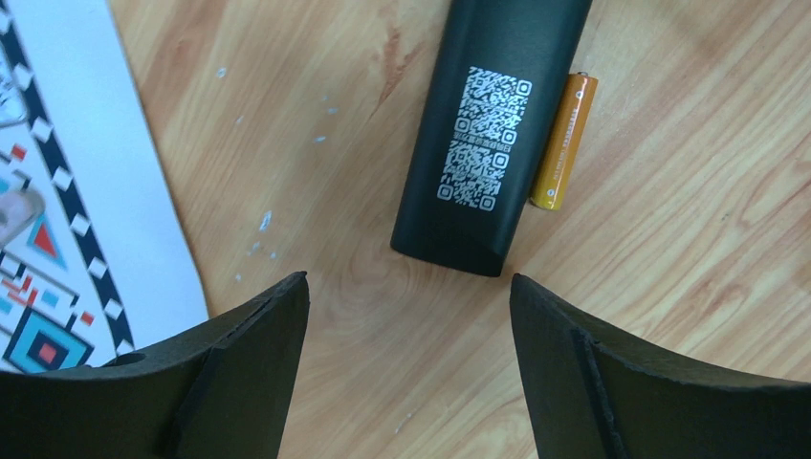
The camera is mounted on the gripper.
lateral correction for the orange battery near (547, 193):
right
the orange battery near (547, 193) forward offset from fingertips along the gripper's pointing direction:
1.4 cm
